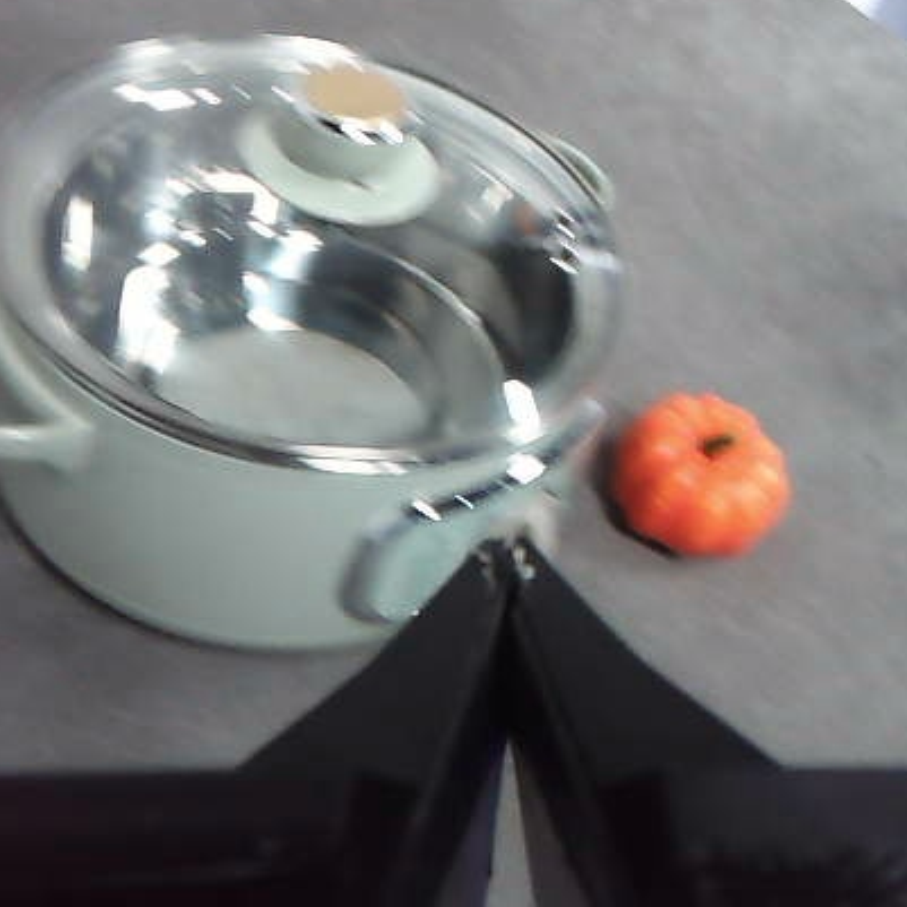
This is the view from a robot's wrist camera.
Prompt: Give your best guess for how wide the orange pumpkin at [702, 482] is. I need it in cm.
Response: 8.3 centimeters

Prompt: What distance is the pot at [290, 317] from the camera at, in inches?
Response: 20.7 inches

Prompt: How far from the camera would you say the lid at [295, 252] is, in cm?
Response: 50.5 centimeters

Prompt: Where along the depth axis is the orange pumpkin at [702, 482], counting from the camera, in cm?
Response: 47.8 centimeters

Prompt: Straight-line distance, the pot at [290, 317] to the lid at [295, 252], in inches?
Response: 1.5 inches

